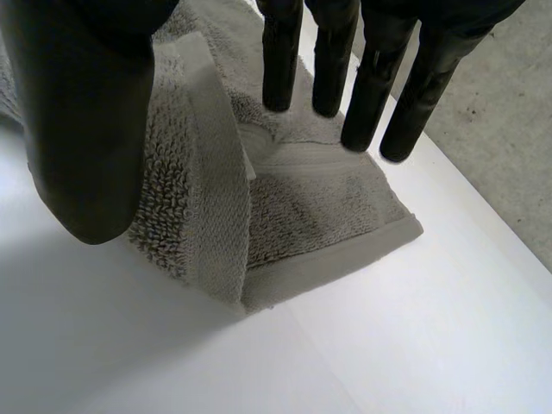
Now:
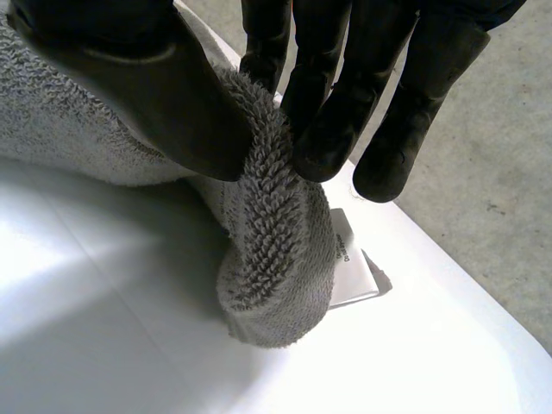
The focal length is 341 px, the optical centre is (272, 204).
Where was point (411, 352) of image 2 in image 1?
[493, 334]
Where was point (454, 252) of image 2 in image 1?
[529, 239]
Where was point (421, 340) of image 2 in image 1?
[501, 324]
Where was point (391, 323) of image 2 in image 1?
[473, 303]
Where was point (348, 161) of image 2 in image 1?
[424, 134]
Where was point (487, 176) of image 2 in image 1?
out of view
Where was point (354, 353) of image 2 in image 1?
[443, 328]
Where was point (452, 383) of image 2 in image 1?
[532, 371]
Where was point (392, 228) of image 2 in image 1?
[468, 209]
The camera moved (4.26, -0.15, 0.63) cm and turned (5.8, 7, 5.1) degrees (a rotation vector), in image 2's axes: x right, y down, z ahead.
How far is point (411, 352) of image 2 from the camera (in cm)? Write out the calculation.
Match in image 1: (493, 334)
Lens distortion: small
Corrected for the turn = (493, 334) rotated by (-5.8, -7, -5.1) degrees = (457, 346)
Shift in x = 457 - 411 = 46 px
Pixels from centre = 457 - 272 = 185 px
Depth = (focal length * move right - pixels from centre * move ahead) / shift = (341 * 4.26 - 185 * 0.63) / 46 = (1452.66 - 116.55) / 46 = 1336.11 / 46 = 29.0 cm
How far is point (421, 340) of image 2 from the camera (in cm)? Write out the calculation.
Match in image 1: (501, 324)
Lens distortion: small
Corrected for the turn = (501, 324) rotated by (-5.8, -7, -5.1) degrees = (463, 335)
Shift in x = 463 - 421 = 42 px
Pixels from centre = 463 - 272 = 191 px
Depth = (focal length * move right - pixels from centre * move ahead) / shift = (341 * 4.26 - 191 * 0.63) / 42 = (1452.66 - 120.33) / 42 = 1332.33 / 42 = 31.7 cm
